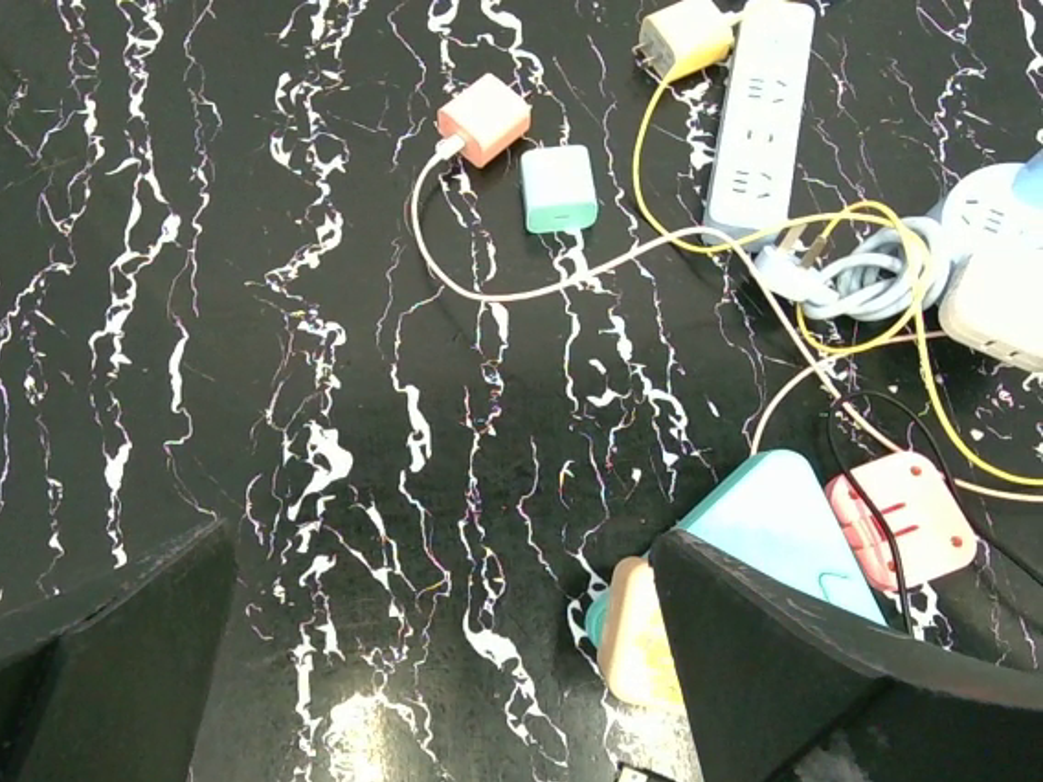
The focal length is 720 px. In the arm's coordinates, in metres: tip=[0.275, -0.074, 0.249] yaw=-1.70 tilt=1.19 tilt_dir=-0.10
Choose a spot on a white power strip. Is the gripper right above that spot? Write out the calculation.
White power strip: pixel (751, 184)
Going straight down, the gripper lands at: (479, 629)
Gap right in the picture ~ 0.160 m
Gap up in the picture ~ 0.251 m
Picture right, in the arm's axes = (cos(yaw), sin(yaw)) = (cos(-1.70), sin(-1.70)) = (-0.129, -0.992)
Picture up, in the arm's axes = (-sin(yaw), cos(yaw)) = (0.992, -0.129)
Move = gap right * picture right + gap up * picture up = 0.160 * (-0.129, -0.992) + 0.251 * (0.992, -0.129) = (0.228, -0.191) m
Goal = tip + move = (0.275, -0.074) + (0.228, -0.191) = (0.503, -0.265) m
Distance to move = sqrt(0.228**2 + (-0.191)**2) = 0.297 m
Lined up (within 0.02 m)? 0.297 >= 0.02, so no
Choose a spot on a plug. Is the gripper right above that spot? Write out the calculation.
Plug: pixel (685, 37)
Going straight down, the gripper lands at: (479, 629)
Gap right in the picture ~ 0.131 m
Gap up in the picture ~ 0.362 m
Picture right, in the arm's axes = (cos(yaw), sin(yaw)) = (cos(-1.70), sin(-1.70)) = (-0.129, -0.992)
Picture up, in the arm's axes = (-sin(yaw), cos(yaw)) = (0.992, -0.129)
Move = gap right * picture right + gap up * picture up = 0.131 * (-0.129, -0.992) + 0.362 * (0.992, -0.129) = (0.342, -0.177) m
Goal = tip + move = (0.275, -0.074) + (0.342, -0.177) = (0.617, -0.251) m
Distance to move = sqrt(0.342**2 + (-0.177)**2) = 0.385 m
Lined up (within 0.02 m)? 0.385 >= 0.02, so no
